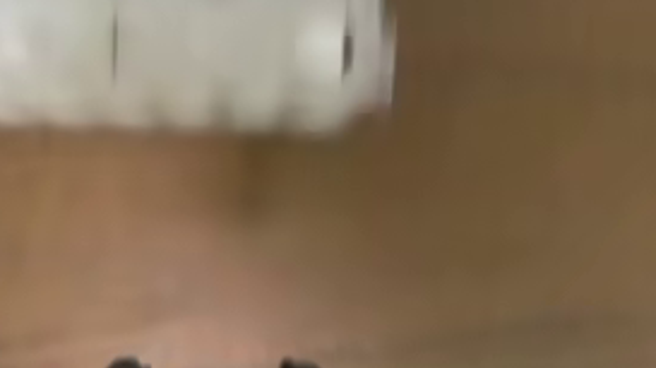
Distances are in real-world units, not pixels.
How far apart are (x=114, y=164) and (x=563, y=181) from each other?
0.581ft

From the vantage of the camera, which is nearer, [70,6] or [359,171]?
[70,6]

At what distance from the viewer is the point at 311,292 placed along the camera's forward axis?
1.019 ft

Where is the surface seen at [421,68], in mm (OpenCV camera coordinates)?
(36, -46, 320)

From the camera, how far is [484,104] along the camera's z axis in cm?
32.3

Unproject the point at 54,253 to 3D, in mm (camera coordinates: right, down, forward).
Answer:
(-108, 27, 299)

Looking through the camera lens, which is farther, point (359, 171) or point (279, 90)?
point (359, 171)

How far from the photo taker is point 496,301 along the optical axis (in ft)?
1.049

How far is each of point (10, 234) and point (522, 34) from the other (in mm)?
218

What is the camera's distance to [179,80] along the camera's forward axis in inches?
8.83

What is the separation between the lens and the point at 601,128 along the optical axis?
328 mm

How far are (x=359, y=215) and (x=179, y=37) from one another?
4.76 inches

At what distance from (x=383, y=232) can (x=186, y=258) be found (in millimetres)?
78

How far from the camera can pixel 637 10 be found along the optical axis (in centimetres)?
33.2

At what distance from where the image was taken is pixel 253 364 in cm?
30.6

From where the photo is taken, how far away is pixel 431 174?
319mm

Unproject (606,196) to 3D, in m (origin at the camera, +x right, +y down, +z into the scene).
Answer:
(0.107, 0.004, 0.327)

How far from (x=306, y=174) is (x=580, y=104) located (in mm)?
112

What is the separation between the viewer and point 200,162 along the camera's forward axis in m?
0.307

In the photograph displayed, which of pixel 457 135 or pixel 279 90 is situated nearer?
pixel 279 90

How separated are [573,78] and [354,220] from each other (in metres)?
0.104
